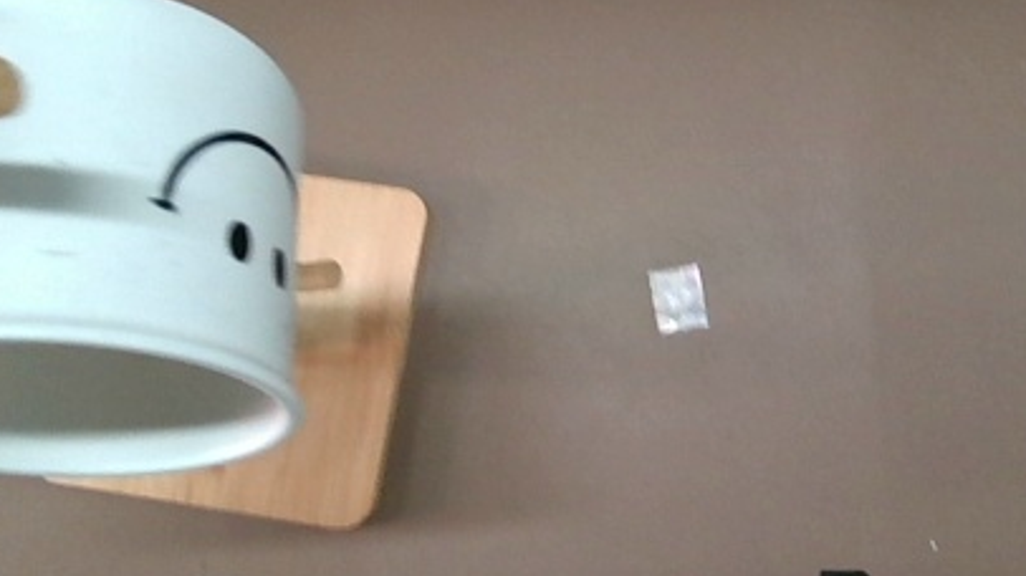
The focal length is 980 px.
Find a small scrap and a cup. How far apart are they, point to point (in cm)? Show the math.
Small scrap: pixel (675, 299), depth ≈ 46.8 cm
Cup: pixel (59, 246), depth ≈ 17.7 cm
Gap across the image ≈ 13.9 cm
Depth gap = 46.8 − 17.7 = 29.1 cm
Straight-line distance = √(gap across the image² + depth gap²) = √(13.9² + 29.1²) = 32.2 cm
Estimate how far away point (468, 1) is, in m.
0.501
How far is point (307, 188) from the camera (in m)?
0.470
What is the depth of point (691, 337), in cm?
46.4
